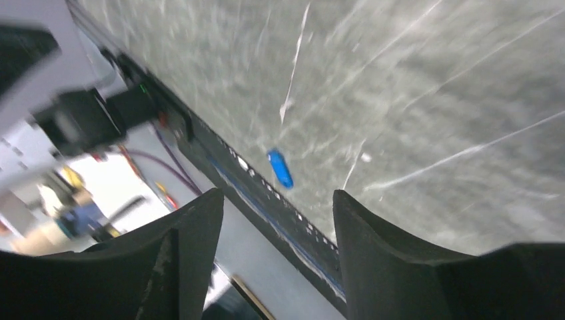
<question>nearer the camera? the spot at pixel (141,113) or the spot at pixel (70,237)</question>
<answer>The spot at pixel (141,113).</answer>
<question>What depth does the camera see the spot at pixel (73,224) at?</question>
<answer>8.3 ft.</answer>
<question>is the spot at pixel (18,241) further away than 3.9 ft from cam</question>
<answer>Yes.</answer>
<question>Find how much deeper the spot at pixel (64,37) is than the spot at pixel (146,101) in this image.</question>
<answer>0.5 ft.</answer>
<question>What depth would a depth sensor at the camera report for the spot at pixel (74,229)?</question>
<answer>8.2 ft.</answer>
